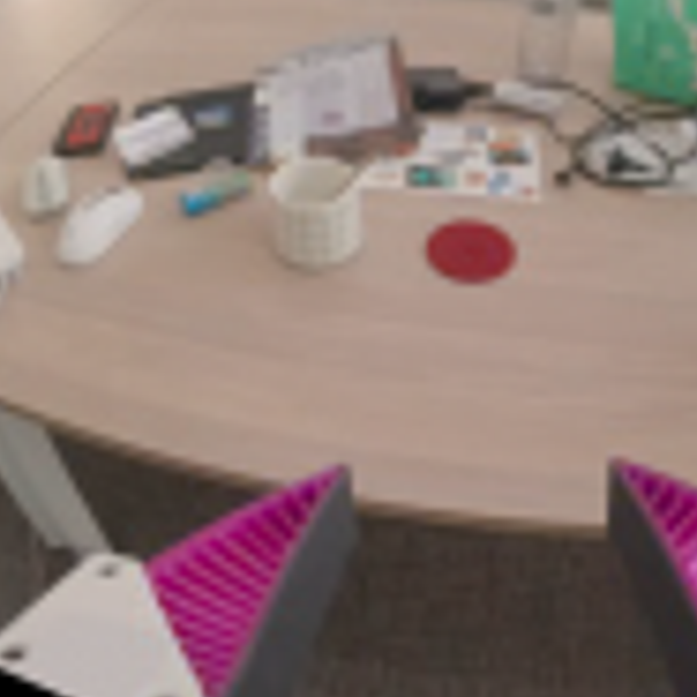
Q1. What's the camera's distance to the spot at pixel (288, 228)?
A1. 60.4 cm

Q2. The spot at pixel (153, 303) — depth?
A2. 61.3 cm

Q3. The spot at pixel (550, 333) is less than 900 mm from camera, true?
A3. yes

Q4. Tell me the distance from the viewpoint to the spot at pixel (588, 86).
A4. 85.8 cm

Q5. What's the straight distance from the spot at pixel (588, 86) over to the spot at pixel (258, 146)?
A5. 49.3 cm

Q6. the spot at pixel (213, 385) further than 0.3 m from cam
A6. yes

